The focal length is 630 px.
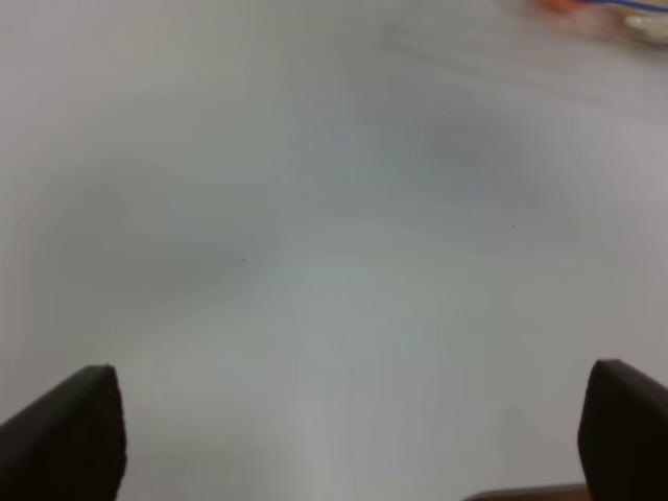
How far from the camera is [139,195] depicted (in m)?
0.466

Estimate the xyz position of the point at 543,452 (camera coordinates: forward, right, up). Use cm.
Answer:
(39.1, 12.5, -12.1)

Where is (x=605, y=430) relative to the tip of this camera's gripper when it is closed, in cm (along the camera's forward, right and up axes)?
(-0.6, 4.6, -0.2)

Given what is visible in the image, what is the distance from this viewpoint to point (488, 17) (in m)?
0.591

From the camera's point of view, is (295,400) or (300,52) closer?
(295,400)

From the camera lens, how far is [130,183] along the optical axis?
47.0cm

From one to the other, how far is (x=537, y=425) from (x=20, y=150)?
0.412 metres

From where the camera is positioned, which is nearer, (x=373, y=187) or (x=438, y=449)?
(x=438, y=449)

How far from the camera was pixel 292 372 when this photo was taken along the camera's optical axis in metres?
0.406

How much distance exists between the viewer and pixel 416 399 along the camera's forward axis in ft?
1.324

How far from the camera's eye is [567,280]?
46.0 centimetres

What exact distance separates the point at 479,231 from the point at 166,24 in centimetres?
32.0

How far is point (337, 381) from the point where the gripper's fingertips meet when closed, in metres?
0.287

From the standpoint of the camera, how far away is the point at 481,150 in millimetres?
514

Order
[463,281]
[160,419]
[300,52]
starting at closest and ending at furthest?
1. [160,419]
2. [463,281]
3. [300,52]

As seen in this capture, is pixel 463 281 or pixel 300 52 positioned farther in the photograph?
pixel 300 52

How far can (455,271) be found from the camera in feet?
1.498

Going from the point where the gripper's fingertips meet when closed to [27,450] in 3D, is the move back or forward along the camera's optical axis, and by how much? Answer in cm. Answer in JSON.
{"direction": "back", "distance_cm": 3.8}

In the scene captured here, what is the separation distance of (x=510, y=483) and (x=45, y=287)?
322 mm

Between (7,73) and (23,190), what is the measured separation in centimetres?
11.5

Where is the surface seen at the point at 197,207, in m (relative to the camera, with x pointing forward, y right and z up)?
(0.466, -0.104, 0.035)

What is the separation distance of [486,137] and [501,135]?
0.013 metres

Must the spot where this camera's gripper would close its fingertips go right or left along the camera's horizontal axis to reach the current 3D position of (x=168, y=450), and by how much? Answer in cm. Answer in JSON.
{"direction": "left", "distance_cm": 10.4}

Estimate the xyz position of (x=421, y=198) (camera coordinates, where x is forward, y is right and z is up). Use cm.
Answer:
(48.6, 6.3, 4.3)

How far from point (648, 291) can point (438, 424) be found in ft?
0.626

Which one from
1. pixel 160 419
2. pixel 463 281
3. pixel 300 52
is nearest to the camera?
pixel 160 419

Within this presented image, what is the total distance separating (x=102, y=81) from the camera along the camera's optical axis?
1.677ft
